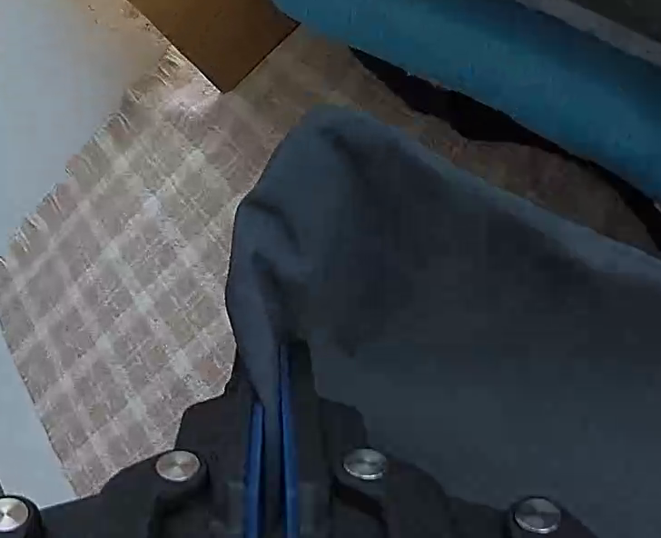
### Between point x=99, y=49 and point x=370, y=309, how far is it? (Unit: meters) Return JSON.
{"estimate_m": 0.293}

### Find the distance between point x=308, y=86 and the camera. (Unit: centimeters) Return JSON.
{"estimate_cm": 33.7}

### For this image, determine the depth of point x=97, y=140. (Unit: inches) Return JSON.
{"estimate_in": 15.4}

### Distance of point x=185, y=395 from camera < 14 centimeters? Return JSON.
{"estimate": false}

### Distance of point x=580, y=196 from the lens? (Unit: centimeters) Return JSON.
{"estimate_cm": 25.3}

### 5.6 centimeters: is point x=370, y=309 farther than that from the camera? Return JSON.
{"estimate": true}

